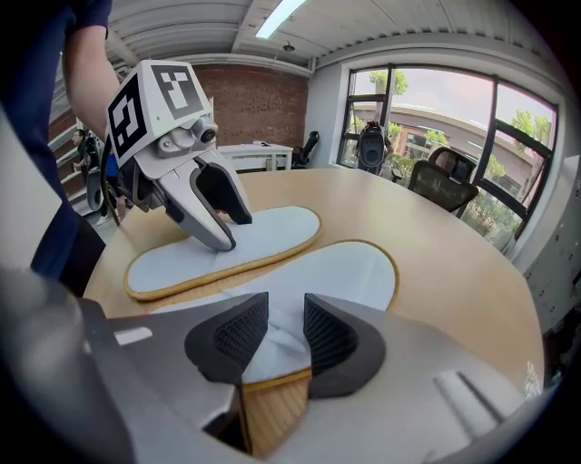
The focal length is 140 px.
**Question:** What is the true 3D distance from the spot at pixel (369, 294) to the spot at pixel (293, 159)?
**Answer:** 3.46 metres.

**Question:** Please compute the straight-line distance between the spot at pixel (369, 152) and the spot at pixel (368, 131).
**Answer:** 0.27 metres.

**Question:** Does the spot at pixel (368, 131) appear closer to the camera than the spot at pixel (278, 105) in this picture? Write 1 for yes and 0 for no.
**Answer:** 1

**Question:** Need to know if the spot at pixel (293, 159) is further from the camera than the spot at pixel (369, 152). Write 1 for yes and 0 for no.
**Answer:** 1

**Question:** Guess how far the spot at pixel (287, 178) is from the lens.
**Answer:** 0.43 metres.

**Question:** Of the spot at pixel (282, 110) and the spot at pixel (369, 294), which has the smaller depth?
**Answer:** The spot at pixel (369, 294).

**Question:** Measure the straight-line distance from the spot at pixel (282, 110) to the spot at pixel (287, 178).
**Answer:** 3.33 metres.

